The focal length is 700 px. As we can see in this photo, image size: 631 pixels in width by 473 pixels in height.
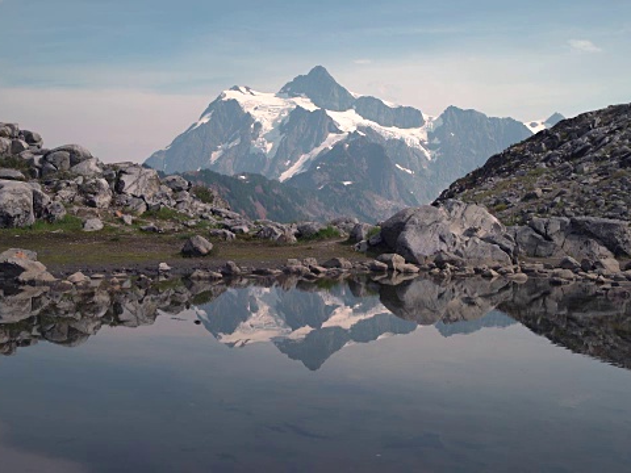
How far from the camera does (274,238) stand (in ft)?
198

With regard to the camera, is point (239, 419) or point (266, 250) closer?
point (239, 419)

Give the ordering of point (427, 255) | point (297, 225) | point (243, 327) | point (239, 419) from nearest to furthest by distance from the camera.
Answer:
point (239, 419) → point (243, 327) → point (427, 255) → point (297, 225)

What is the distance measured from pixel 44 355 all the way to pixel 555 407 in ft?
56.8

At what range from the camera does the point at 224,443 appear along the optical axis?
15.7m

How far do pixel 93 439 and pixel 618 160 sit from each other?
70490 mm

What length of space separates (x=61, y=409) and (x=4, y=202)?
1519 inches

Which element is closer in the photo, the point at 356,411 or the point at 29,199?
the point at 356,411

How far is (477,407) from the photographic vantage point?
1891 cm

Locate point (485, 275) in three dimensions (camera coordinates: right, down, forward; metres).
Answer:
(12.42, 2.83, 50.36)

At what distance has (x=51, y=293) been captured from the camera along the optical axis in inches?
1499

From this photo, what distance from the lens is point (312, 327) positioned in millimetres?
32586

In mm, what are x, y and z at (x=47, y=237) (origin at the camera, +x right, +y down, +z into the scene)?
(-19745, 51, 52111)

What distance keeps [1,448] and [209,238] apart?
146 feet

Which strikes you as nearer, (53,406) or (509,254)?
(53,406)

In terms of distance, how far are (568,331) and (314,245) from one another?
32031 mm

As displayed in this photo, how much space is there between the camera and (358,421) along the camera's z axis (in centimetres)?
1754

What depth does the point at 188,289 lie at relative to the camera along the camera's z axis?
41.9m

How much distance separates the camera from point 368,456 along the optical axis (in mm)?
14985

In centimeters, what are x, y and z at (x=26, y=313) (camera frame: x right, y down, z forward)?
(-1320, 352, 3233)

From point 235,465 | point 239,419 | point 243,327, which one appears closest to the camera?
point 235,465

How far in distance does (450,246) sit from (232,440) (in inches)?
1611

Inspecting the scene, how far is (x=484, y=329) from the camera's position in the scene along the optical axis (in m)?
31.3
